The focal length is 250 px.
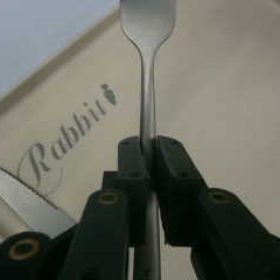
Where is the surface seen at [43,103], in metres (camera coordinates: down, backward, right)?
(-0.028, -0.187, -0.073)

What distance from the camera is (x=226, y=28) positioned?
27.6cm

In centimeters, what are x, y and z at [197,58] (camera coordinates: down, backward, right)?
(-7.9, -24.8, 5.6)

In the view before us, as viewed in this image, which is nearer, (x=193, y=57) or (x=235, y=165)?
(x=235, y=165)

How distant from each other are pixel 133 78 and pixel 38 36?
0.088 m

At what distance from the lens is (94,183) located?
0.179 meters

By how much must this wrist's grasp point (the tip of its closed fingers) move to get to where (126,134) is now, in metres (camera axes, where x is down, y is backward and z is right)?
(-0.012, -0.085, -0.015)

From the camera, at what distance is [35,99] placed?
0.186 meters

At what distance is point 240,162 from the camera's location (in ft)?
0.734

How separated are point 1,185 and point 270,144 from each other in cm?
22.7

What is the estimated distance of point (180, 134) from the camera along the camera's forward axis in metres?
0.213

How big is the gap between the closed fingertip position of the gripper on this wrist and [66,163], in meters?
0.085

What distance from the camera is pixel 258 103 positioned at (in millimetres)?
253

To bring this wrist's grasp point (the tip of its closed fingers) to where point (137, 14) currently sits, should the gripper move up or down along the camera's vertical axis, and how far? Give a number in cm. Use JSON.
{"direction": "up", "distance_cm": 5.7}

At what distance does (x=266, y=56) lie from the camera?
28.1cm

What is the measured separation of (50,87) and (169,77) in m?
0.104

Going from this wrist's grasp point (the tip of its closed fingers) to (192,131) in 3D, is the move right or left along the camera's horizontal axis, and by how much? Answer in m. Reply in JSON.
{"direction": "right", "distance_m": 0.040}

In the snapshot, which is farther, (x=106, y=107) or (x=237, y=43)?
(x=237, y=43)

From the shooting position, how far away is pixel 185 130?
0.216 meters

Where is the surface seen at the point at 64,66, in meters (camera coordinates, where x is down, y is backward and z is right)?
(-0.060, -0.202, -0.061)

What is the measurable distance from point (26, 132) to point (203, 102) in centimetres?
15.2

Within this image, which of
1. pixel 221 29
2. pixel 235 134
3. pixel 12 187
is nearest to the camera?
pixel 12 187

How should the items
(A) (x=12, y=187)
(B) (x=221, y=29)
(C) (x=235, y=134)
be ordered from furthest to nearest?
(B) (x=221, y=29)
(C) (x=235, y=134)
(A) (x=12, y=187)

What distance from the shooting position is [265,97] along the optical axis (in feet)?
0.850

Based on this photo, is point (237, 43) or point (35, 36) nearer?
point (35, 36)

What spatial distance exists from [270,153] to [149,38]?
18.8 cm

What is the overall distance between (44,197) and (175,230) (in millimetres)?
122
